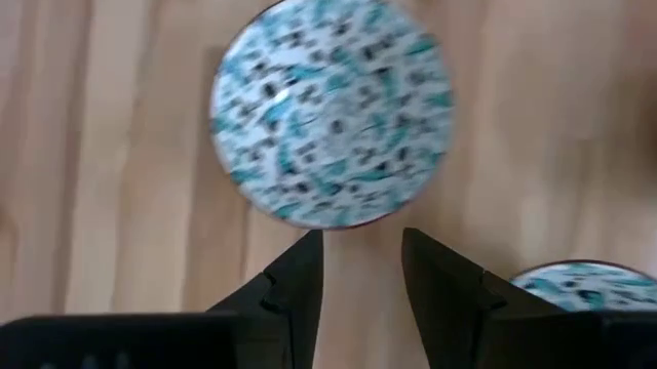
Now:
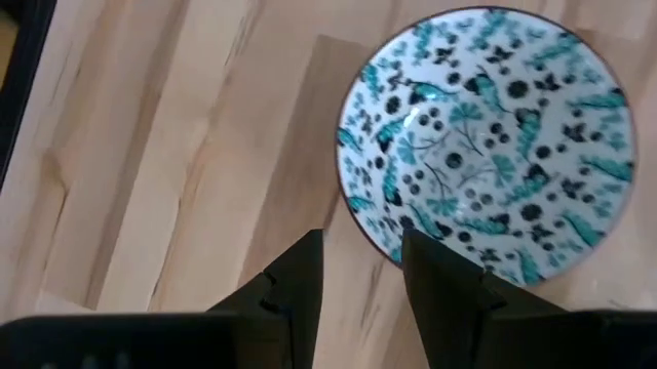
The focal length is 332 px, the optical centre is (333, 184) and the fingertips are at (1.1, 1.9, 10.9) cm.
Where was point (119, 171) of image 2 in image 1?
[59, 205]
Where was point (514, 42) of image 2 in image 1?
[346, 14]
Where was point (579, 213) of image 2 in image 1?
[428, 143]
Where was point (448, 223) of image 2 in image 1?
[340, 181]
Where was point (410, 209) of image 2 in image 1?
[305, 176]
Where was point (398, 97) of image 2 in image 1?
[273, 82]
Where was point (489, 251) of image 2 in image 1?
[369, 195]
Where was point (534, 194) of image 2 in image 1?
[403, 138]
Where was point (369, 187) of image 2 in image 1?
[257, 163]
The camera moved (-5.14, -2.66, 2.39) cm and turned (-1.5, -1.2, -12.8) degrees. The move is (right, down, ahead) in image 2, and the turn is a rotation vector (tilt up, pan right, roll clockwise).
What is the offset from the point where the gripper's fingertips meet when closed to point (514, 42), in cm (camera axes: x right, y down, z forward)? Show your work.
Same point in image 1: (346, 14)
Lens distortion: small
Without the rotation = (346, 14) rotated by (1.5, 1.2, 12.8) degrees = (392, 11)
Disparity in x = 392 - 514 = -122 px
Pixels from centre = 392 - 333 = 59 px
Depth = (focal length * move right - pixels from centre * move ahead) / disparity = (332 * (-5.14) - 59 * 2.39) / (-122) = (-1706.48 - 141.01) / (-122) = -1847.49 / (-122) = 15.1 cm
Right of the camera = (x - centre x) * depth / focal length = (514 - 333) * 15.1 / 332 = 8.2 cm
Down from the camera = (y - centre y) * depth / focal length = (42 - 184) * 15.1 / 332 = -6.5 cm
From the fingertips = (right, down, depth) - fingertips = (8.2, -6.5, 15.1) - (1.1, 1.9, 10.9) = (7.1, -8.4, 4.2) cm
If I closed now, would that point be between the fingertips? no
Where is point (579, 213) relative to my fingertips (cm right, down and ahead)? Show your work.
Same point in image 1: (428, 143)
Lens distortion: small
Without the rotation = (428, 143) rotated by (1.5, 1.2, 12.8) degrees = (444, 157)
Disparity in x = 444 - 579 = -135 px
Pixels from centre = 444 - 333 = 111 px
Depth = (focal length * move right - pixels from centre * move ahead) / disparity = (332 * (-5.14) - 111 * 2.39) / (-135) = (-1706.48 - 265.29) / (-135) = -1971.77 / (-135) = 14.6 cm
Right of the camera = (x - centre x) * depth / focal length = (579 - 333) * 14.6 / 332 = 10.8 cm
Down from the camera = (y - centre y) * depth / focal length = (213 - 184) * 14.6 / 332 = 1.3 cm
From the fingertips = (right, down, depth) - fingertips = (10.8, 1.3, 14.6) - (1.1, 1.9, 10.9) = (9.7, -0.6, 3.7) cm
If I closed now, would that point be between the fingertips? no
